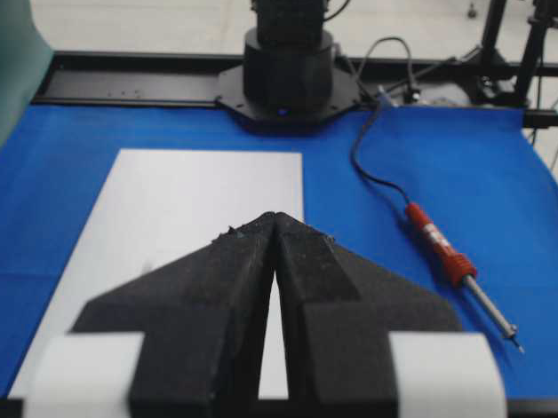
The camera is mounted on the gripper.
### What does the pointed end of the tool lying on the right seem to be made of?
Shiny metal

### How far back from the lens is the soldering iron at 445,256 (inches)? Round it. Just the number.
5

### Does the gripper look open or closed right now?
The gripper looks closed, with its dark fingers meeting at the tips.

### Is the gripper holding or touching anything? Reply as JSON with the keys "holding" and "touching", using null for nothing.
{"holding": null, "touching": null}

### Estimate depth: point 535,183. Use inches. Round it. Just the number.
23

